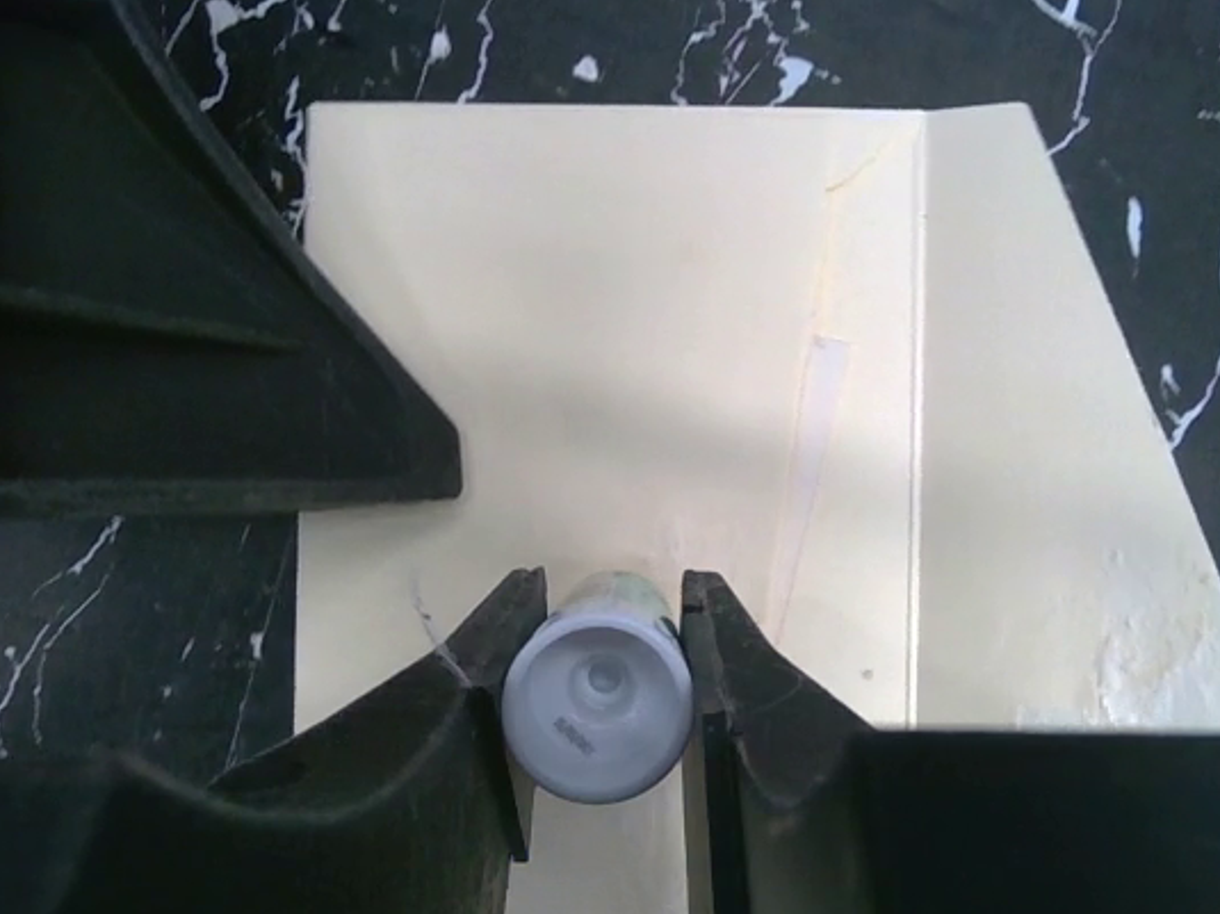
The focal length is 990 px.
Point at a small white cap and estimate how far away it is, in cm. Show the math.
Pixel: (598, 696)
Opposite edges: (597, 609), (597, 803)
Apparent span = 803 - 609 = 194 px
True span ≈ 2.1 cm
Depth = focal length × true span / apparent span = 990 × 2.1 / 194 = 10.7 cm
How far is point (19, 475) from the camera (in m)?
0.113
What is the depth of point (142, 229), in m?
0.126
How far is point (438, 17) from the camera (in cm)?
17.7
